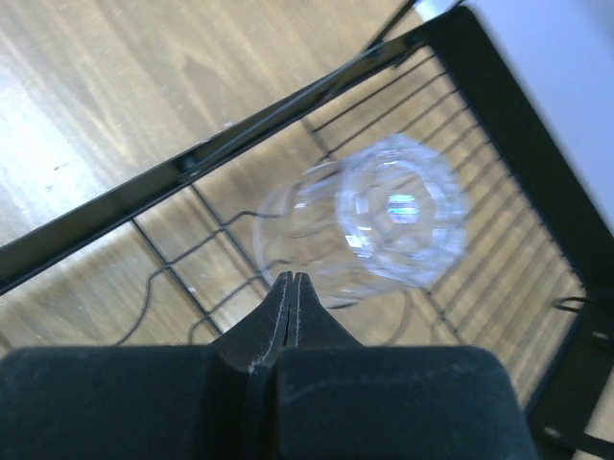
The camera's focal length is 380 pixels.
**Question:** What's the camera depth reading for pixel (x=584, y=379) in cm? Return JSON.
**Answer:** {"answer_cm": 27.5}

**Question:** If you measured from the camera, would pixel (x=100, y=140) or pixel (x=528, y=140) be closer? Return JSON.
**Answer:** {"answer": "pixel (x=100, y=140)"}

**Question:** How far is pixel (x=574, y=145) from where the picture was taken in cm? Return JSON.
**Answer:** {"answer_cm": 34.1}

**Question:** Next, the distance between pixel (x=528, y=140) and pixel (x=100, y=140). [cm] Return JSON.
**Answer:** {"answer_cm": 31.5}

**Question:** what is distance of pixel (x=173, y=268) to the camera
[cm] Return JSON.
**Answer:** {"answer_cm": 22.4}

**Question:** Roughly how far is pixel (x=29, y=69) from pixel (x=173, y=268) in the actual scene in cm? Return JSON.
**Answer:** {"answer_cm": 14.0}

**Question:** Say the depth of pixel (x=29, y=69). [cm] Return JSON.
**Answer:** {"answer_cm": 21.3}

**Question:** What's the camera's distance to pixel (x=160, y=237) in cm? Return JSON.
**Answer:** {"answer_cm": 22.5}

